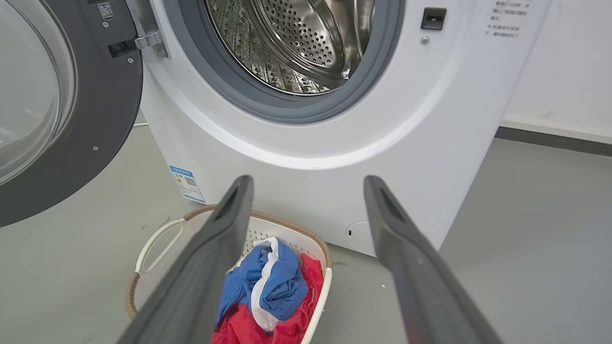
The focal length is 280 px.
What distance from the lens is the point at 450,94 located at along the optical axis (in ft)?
1.054

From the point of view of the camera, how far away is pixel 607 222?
655 millimetres

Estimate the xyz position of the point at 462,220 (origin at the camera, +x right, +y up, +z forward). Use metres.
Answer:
(0.379, -0.117, 0.685)

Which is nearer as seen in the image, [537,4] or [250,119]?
[537,4]

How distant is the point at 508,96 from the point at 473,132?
5.6cm

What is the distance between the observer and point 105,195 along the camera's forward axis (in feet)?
2.665

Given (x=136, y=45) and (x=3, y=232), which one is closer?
(x=136, y=45)

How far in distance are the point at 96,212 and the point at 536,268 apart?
1.083 meters

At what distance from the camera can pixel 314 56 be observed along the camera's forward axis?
0.753 metres

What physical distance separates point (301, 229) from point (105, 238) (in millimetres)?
532

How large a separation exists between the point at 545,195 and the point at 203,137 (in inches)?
33.87

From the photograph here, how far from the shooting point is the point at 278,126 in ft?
1.560

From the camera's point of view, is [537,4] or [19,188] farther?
[19,188]

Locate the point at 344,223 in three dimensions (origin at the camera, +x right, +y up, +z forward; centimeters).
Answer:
(7.3, -10.1, 55.2)

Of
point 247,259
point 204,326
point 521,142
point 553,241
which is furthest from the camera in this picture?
point 521,142

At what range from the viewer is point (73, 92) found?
14.92 inches

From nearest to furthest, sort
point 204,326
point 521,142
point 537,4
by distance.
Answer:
point 204,326
point 537,4
point 521,142

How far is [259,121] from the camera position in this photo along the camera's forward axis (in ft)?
1.585

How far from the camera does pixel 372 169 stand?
43.3 centimetres

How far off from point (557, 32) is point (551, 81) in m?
0.131

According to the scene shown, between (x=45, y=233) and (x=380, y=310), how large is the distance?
0.850 meters

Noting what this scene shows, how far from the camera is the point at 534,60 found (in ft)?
2.430

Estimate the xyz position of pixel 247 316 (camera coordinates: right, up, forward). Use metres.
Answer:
(-0.087, -0.214, 0.414)
